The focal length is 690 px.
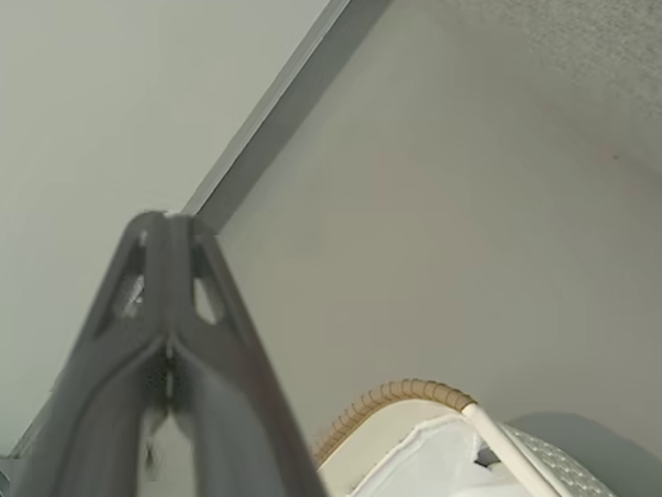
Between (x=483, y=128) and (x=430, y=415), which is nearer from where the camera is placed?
(x=430, y=415)

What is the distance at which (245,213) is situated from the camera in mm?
855

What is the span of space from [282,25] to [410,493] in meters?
0.452

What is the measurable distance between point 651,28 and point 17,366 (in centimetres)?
83.0

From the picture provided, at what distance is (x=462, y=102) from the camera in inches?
26.30

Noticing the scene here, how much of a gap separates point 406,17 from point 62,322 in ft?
1.782

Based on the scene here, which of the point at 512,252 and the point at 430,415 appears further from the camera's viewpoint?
the point at 512,252

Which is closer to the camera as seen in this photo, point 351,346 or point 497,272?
point 497,272

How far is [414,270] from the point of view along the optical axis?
0.654 meters

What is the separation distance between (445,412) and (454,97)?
13.15 inches

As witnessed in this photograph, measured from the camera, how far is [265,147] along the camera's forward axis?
0.853 m

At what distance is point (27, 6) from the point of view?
57.2 centimetres

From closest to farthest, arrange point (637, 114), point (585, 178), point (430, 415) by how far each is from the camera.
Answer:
point (637, 114) < point (430, 415) < point (585, 178)

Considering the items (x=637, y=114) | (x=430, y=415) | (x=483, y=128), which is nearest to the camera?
(x=637, y=114)

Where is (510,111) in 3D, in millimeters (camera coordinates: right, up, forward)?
(146, 117, 630)

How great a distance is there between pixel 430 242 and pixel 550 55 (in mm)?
377

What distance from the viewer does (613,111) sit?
0.276 m

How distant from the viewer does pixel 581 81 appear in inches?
10.89

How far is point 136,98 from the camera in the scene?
0.684 metres

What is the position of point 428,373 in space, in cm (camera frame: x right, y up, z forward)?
(7.5, -10.1, 61.8)

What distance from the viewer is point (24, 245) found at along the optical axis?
2.418 ft

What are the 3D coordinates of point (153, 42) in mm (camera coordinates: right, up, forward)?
(-172, 204, 654)

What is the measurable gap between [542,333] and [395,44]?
0.340 meters
